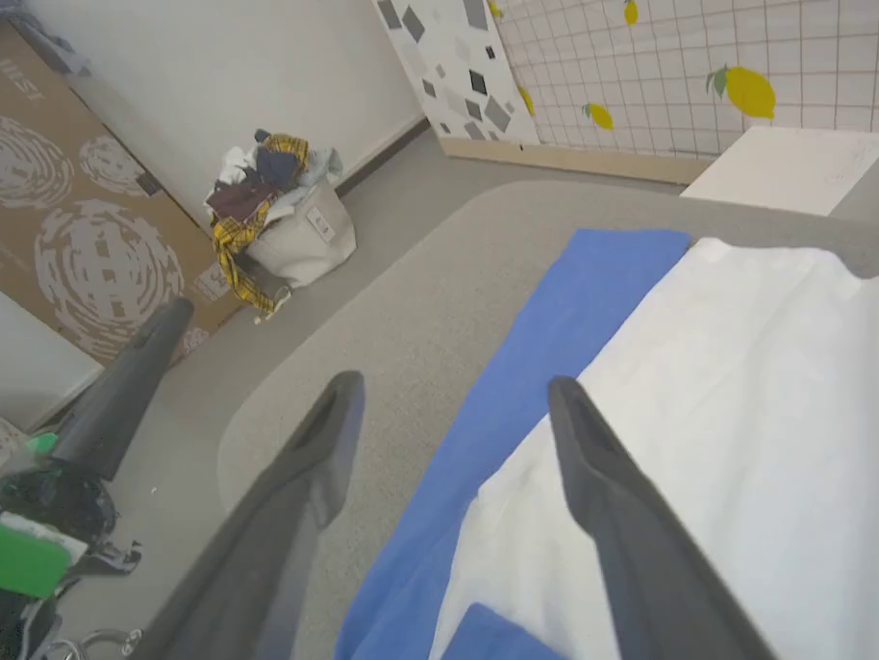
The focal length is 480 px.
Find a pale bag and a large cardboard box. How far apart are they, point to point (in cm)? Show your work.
Pale bag: pixel (295, 232), depth ≈ 156.3 cm
Large cardboard box: pixel (6, 191), depth ≈ 132.9 cm
Offset across the image ≈ 78.8 cm
Depth offset = 156.3 - 132.9 = 23.4 cm
Total distance = sqrt(offset across the image^2 + depth offset^2) = sqrt(78.8^2 + 23.4^2) = 82.2 cm
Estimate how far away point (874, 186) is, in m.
0.676
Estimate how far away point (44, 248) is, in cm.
143.7
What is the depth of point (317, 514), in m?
0.082
